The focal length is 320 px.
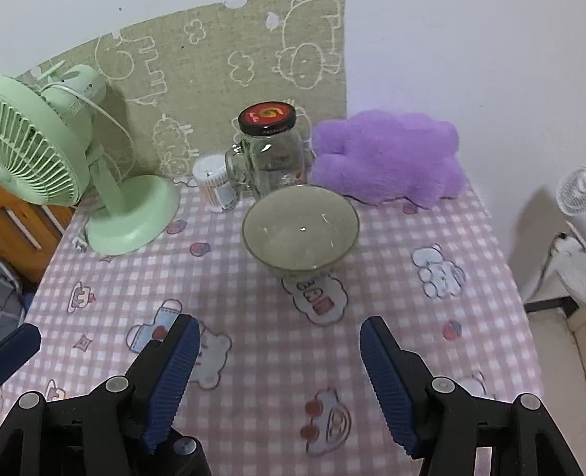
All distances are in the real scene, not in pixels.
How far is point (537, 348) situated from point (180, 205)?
1.314 m

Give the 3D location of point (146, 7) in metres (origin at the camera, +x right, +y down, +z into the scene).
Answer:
(-0.196, -0.317, 0.315)

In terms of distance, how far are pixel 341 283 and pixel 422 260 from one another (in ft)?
0.360

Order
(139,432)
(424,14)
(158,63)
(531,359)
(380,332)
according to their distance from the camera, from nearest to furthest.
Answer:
(139,432), (380,332), (531,359), (424,14), (158,63)

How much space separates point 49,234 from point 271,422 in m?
0.720

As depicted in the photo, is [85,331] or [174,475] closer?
[174,475]

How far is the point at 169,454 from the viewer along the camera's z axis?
0.227ft

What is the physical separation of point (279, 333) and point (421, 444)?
282 millimetres

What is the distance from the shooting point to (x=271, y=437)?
26.0cm

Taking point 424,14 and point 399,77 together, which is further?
point 399,77

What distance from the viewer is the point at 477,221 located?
0.411 metres

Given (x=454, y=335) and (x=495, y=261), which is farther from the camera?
(x=495, y=261)

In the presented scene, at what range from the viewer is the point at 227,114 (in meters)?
0.456

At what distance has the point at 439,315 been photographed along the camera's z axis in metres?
0.328

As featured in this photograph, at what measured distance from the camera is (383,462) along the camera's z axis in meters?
0.233

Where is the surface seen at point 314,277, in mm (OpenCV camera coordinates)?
(25, 48, 377)

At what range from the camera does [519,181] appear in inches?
20.68

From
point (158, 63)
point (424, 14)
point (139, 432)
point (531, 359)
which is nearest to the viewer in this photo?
point (139, 432)

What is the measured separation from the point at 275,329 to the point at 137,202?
31.2 cm

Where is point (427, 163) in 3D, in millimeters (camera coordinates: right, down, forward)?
(184, -101, 398)

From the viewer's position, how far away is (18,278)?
739 mm

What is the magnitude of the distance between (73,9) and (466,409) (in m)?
0.573

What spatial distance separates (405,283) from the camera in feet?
1.180
